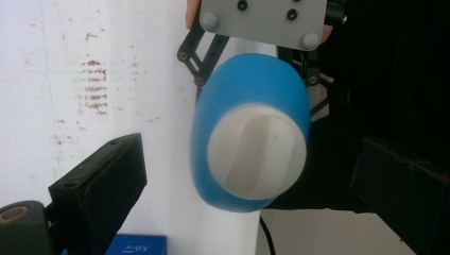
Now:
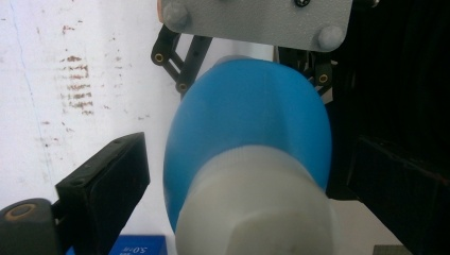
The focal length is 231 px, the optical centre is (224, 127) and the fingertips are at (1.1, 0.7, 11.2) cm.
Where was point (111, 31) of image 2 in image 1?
[131, 40]
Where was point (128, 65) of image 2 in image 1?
[144, 71]
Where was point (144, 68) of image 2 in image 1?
[158, 74]
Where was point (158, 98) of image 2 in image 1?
[169, 102]
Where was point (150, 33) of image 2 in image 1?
[165, 43]
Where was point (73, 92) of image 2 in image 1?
[90, 94]
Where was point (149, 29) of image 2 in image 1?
[165, 39]
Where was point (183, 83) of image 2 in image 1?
[200, 78]
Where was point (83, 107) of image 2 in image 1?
[98, 108]
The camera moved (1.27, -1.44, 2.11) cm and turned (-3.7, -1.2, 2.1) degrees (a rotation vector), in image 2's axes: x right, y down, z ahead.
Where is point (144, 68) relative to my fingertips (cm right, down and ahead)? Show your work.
Same point in image 1: (158, 74)
Lens distortion: small
Without the rotation = (158, 74) rotated by (3.7, 1.2, -2.1) degrees = (160, 61)
Disparity in x = 160 - 144 = 16 px
Pixels from centre = 160 - 224 = -64 px
Depth = (focal length * move right - pixels from centre * move ahead) / disparity = (231 * 1.27 - (-64) * 2.11) / 16 = (293.37 - (-135.04)) / 16 = 428.41 / 16 = 26.8 cm
Right of the camera = (x - centre x) * depth / focal length = (144 - 224) * 26.8 / 231 = -9.3 cm
Down from the camera = (y - centre y) * depth / focal length = (68 - 127) * 26.8 / 231 = -6.8 cm
Offset = (right, down, depth) - fingertips = (-9.3, -6.8, 26.8) - (1.1, 0.7, 11.2) = (-10.4, -7.5, 15.6) cm
Is that point where the fingertips would close? no
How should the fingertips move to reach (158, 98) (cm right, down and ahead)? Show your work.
Same point in image 1: (169, 102)
Lens distortion: small
Without the rotation = (169, 102) rotated by (3.7, 1.2, -2.1) degrees = (172, 89)
Disparity in x = 172 - 158 = 14 px
Pixels from centre = 172 - 224 = -52 px
Depth = (focal length * move right - pixels from centre * move ahead) / disparity = (231 * 1.27 - (-52) * 2.11) / 14 = (293.37 - (-109.72)) / 14 = 403.09 / 14 = 28.8 cm
Right of the camera = (x - centre x) * depth / focal length = (158 - 224) * 28.8 / 231 = -8.2 cm
Down from the camera = (y - centre y) * depth / focal length = (98 - 127) * 28.8 / 231 = -3.6 cm
Offset = (right, down, depth) - fingertips = (-8.2, -3.6, 28.8) - (1.1, 0.7, 11.2) = (-9.3, -4.3, 17.6) cm
Is that point where the fingertips would close? no
